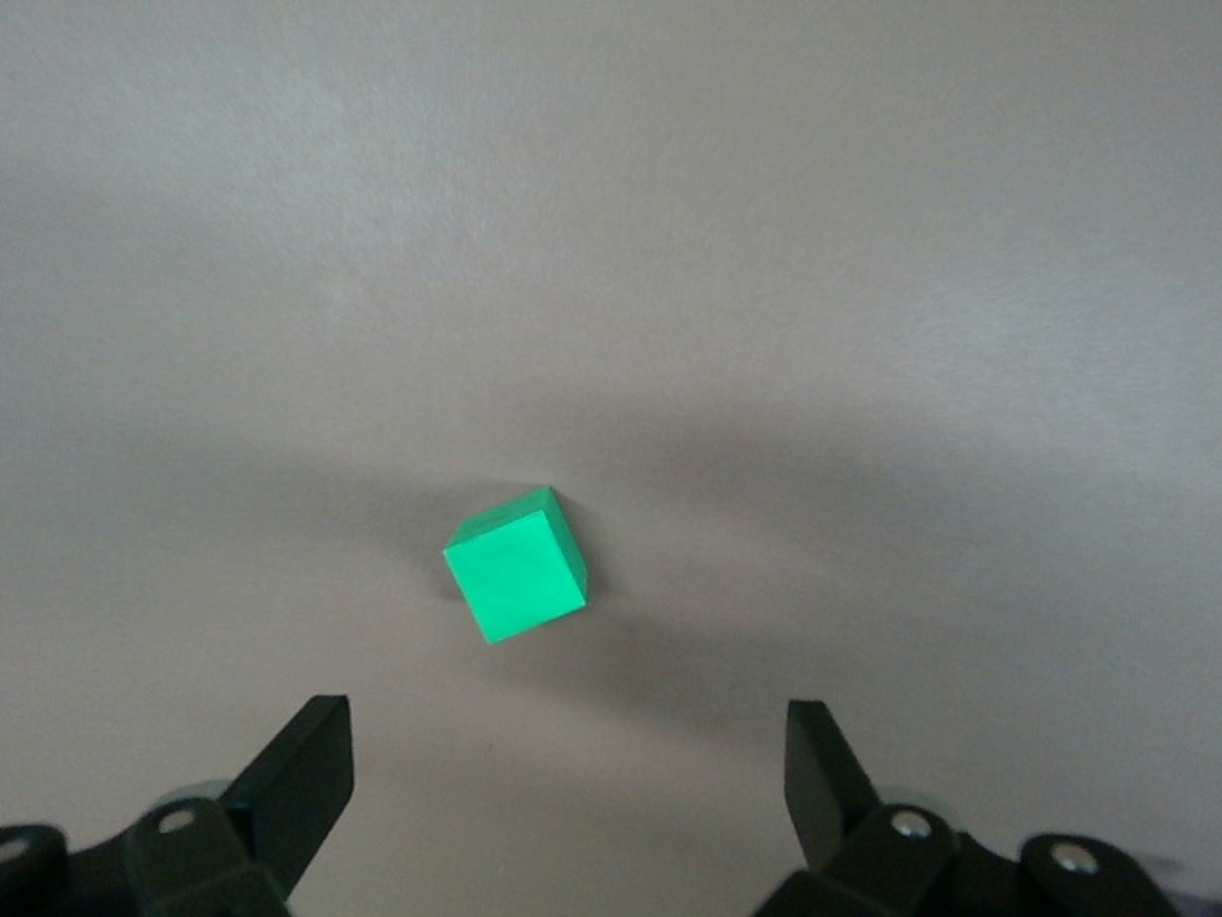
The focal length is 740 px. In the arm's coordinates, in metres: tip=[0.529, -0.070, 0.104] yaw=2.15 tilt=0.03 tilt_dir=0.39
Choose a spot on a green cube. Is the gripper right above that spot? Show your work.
Green cube: at (518, 566)
Where the gripper would land: (589, 608)
Offset right in the picture: about -0.019 m
Offset up in the picture: about 0.026 m
Picture right, in the arm's axes = (cos(yaw), sin(yaw)) = (cos(2.15), sin(2.15)) = (-0.547, 0.837)
Picture up, in the arm's axes = (-sin(yaw), cos(yaw)) = (-0.837, -0.547)
Move = offset right * picture right + offset up * picture up = -0.019 * (-0.547, 0.837) + 0.026 * (-0.837, -0.547) = (-0.011, -0.030) m
Goal = tip + move = (0.529, -0.070) + (-0.011, -0.030) = (0.518, -0.100) m
Length of the move = sqrt((-0.011)^2 + (-0.030)^2) = 0.032 m
Lined up (within 0.02 m)? 0.032 >= 0.02, so no
